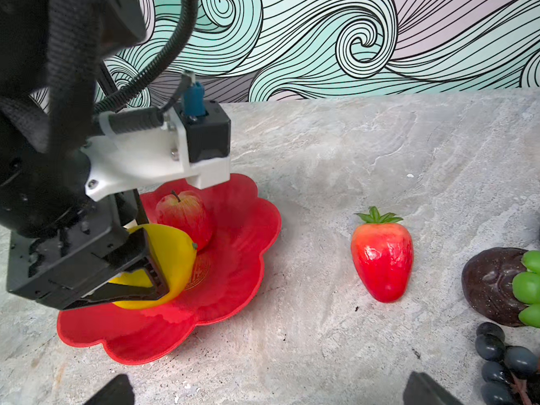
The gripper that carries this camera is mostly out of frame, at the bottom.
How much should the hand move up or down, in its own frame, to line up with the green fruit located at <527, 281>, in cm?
down 3.0 centimeters
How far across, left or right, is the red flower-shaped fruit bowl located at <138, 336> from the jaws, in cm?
left 12.6 centimeters
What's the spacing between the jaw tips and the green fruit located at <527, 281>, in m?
0.212 meters
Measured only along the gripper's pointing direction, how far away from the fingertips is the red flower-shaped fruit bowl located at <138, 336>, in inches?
5.5 inches
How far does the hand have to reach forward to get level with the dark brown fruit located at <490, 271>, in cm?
11.8 centimeters
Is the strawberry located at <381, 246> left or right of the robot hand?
right
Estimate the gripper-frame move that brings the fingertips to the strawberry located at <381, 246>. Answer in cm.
right 10.9 centimeters; down 4.1 centimeters; forward 16.4 centimeters
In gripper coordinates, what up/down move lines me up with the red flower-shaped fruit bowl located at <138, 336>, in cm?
down 12.3 centimeters
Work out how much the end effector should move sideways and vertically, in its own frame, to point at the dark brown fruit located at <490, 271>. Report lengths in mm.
right 177 millimeters; down 37 millimeters
